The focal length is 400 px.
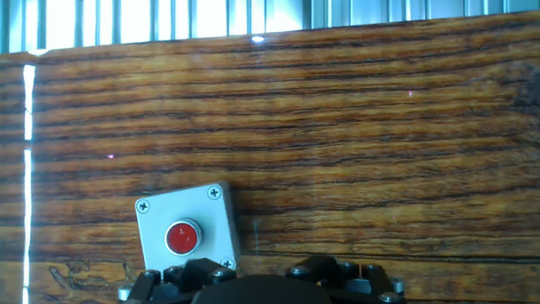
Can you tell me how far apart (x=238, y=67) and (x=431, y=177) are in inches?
8.56

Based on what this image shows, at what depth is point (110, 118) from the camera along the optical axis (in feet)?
1.326

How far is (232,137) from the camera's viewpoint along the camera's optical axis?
0.400 metres

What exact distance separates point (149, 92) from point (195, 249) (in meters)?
0.177

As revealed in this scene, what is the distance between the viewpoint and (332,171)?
0.396 metres

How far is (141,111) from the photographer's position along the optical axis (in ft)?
1.323

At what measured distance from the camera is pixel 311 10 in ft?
1.319

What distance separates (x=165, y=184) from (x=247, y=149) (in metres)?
0.090

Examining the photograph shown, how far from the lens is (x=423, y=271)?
39.2 cm

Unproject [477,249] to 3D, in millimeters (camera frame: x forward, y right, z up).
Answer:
(390, 199, -94)

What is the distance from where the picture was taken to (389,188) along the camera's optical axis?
39.4 centimetres

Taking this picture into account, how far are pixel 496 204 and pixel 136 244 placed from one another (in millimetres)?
354

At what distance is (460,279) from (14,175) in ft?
1.485

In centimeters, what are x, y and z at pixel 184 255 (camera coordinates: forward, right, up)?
(30.6, -6.5, -7.9)

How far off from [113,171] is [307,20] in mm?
246

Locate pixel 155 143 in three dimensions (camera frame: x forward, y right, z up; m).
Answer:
(0.402, -0.115, 0.008)

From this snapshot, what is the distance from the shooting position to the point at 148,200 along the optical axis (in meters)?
0.320

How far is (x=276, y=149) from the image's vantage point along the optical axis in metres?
0.398
